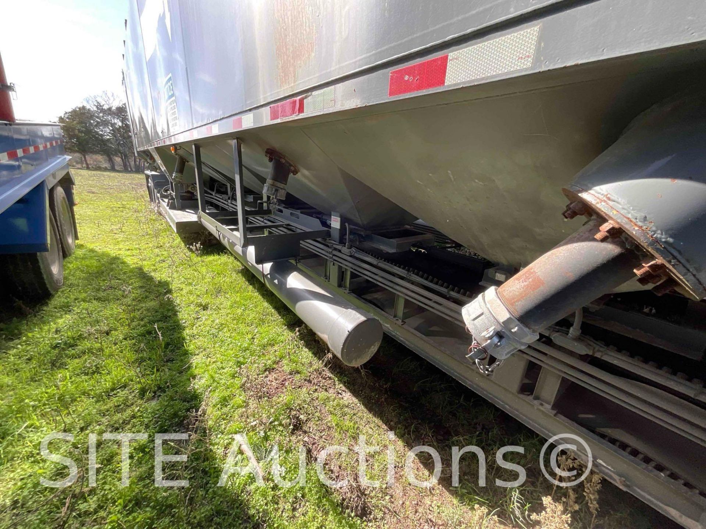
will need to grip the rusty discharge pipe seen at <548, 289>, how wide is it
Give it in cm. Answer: 9.6 centimetres
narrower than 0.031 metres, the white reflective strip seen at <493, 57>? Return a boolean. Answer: false
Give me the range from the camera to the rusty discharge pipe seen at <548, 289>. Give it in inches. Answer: 21.7 inches
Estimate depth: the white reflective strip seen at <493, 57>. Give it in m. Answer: 0.509 metres
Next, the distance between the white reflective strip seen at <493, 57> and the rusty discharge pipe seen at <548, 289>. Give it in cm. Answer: 35.0 centimetres
